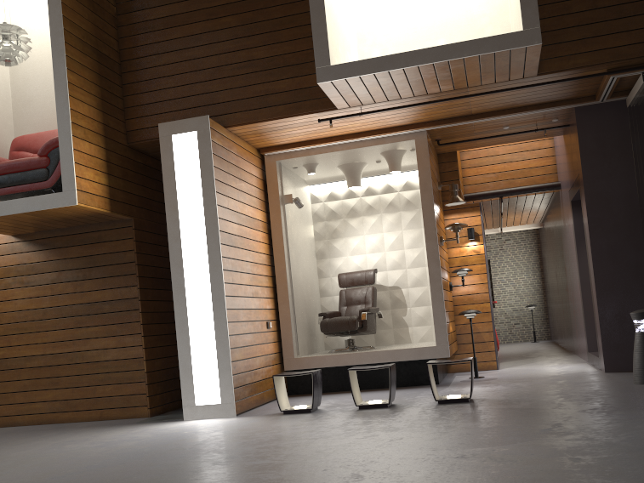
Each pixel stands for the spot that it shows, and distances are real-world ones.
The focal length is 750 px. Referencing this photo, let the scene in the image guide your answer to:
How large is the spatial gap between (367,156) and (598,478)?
6.61 m

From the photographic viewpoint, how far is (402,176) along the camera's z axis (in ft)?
35.2

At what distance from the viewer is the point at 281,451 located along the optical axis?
16.6 feet

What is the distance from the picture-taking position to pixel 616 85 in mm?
7942

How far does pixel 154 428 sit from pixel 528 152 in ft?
24.3

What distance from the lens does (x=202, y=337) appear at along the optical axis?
760cm

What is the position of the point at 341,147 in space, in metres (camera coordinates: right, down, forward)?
(0.24, -1.14, 9.25)

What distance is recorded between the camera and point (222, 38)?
835cm

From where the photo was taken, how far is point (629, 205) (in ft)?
28.1

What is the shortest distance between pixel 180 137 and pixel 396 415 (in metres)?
3.61

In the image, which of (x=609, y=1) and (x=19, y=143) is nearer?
(x=609, y=1)

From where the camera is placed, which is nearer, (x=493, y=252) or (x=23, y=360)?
(x=23, y=360)

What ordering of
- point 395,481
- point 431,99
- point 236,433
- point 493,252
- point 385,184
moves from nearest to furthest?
1. point 395,481
2. point 236,433
3. point 431,99
4. point 385,184
5. point 493,252

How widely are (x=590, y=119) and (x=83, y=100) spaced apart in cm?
558

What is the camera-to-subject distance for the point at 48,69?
887 cm

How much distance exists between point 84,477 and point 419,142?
5.73 m

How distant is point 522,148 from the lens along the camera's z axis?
38.8 ft

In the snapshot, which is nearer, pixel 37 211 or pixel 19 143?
pixel 37 211

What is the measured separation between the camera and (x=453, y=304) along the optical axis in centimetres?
1042

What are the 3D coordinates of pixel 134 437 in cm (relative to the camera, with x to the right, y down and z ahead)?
(-166, 174, 655)

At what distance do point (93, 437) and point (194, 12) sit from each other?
15.4 feet

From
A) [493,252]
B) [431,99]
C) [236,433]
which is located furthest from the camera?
[493,252]

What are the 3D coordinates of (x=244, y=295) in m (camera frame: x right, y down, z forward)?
(-0.84, 0.59, 8.18)
